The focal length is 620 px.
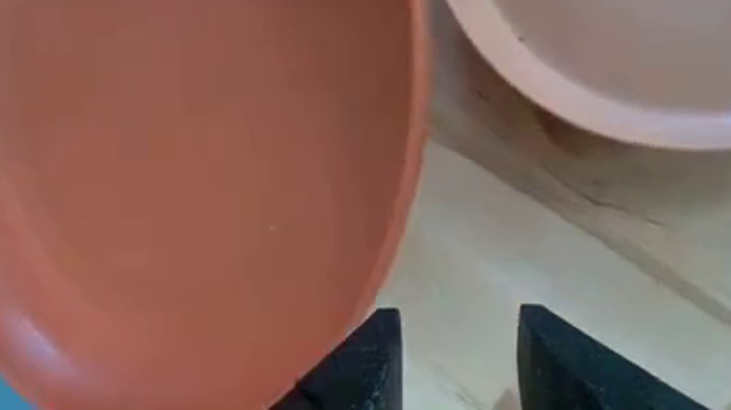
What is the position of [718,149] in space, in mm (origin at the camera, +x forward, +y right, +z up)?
(187, 111, 18)

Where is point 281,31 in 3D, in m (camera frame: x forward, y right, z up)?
(0.161, -0.021, 0.044)

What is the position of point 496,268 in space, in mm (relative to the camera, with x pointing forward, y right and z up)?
(238, 52, -25)

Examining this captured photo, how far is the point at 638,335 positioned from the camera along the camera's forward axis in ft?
0.711

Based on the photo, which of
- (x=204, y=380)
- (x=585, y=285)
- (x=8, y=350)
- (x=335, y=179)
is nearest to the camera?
(x=335, y=179)

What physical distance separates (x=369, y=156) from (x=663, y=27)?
0.121 m

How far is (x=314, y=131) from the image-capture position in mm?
161

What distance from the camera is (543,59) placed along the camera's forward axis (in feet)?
0.724

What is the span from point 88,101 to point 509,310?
0.165 metres

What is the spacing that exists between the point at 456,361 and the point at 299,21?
15.4 centimetres

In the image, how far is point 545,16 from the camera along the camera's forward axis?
0.219 m

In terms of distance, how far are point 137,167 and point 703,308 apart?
193 mm

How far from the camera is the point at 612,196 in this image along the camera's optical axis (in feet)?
0.707

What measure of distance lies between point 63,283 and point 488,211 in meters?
0.152

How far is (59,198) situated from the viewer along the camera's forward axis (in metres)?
0.206

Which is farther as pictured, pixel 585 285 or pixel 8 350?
pixel 585 285

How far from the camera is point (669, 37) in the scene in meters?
0.201

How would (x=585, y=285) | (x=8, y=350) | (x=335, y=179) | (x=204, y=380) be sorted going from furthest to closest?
(x=585, y=285), (x=8, y=350), (x=204, y=380), (x=335, y=179)

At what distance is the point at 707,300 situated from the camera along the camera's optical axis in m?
0.205

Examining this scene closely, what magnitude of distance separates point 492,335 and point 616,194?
0.073m

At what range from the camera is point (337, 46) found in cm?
15.2

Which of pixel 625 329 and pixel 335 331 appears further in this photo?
pixel 625 329
